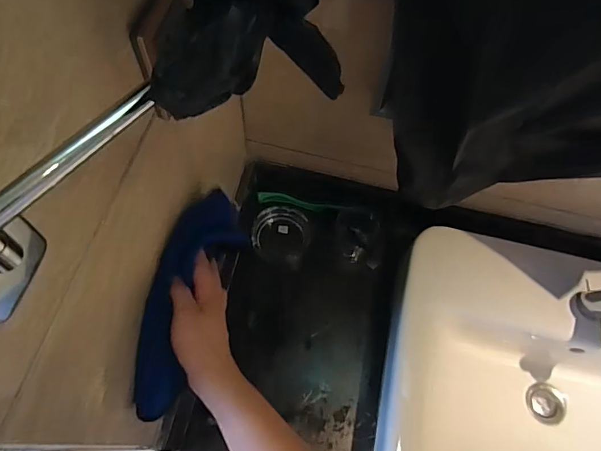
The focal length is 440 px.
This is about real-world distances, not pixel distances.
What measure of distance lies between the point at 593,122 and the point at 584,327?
33.3cm

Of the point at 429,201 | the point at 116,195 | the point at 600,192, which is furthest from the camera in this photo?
the point at 600,192

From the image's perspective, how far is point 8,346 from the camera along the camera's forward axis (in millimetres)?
242

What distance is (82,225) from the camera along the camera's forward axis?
0.948ft

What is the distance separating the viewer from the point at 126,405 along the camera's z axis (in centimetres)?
43.5

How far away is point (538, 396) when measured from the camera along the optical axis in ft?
2.355

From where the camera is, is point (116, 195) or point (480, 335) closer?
point (116, 195)

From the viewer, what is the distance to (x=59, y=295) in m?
0.281

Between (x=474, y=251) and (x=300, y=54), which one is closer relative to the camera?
(x=300, y=54)

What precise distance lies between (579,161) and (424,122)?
20.0cm

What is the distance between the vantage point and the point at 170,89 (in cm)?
19.8

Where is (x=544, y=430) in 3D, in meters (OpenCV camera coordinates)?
(0.386, 0.323, 0.703)

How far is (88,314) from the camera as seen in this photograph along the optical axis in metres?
0.325

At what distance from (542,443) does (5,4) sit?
843 millimetres

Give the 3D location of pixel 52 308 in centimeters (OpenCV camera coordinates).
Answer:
(-15.6, 5.1, 27.7)

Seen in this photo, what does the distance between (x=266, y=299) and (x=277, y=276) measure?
0.041 meters

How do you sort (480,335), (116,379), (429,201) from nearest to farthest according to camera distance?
(116,379)
(429,201)
(480,335)

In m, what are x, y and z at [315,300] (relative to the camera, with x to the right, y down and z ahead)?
(0.025, 0.122, 0.727)

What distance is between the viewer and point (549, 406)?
710 millimetres

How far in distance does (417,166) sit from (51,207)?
397mm

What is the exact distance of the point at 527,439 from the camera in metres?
0.697

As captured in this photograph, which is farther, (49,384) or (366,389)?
(366,389)

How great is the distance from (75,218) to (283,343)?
1.593 ft
